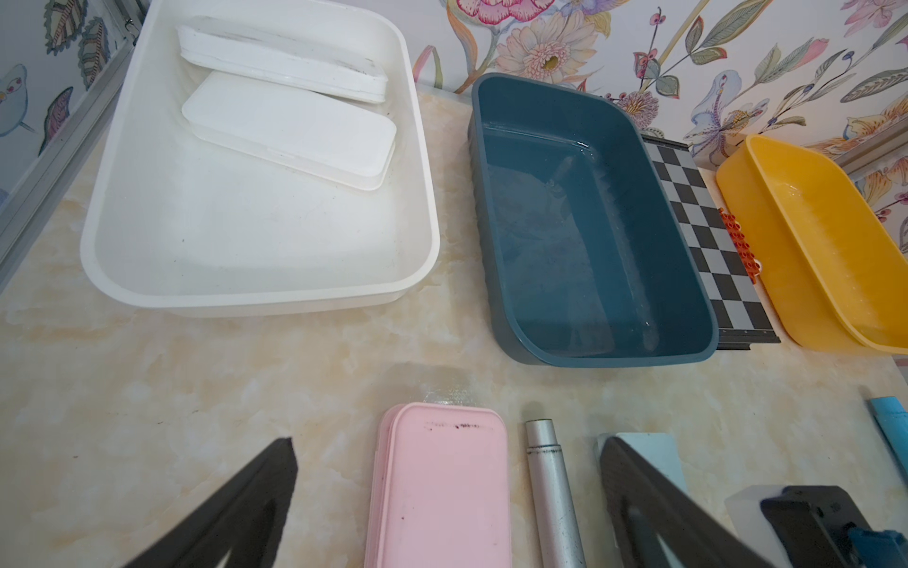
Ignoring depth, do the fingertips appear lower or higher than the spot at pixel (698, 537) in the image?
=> higher
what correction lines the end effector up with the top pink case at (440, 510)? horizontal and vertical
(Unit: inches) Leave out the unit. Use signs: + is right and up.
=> [-0.3, -5.4]
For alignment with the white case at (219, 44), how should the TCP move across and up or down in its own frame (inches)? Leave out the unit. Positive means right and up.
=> [-8.9, +5.4]
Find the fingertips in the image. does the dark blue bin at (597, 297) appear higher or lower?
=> higher
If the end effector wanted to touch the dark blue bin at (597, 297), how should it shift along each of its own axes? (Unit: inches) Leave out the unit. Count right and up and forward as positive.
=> [+7.1, -4.3, +10.8]
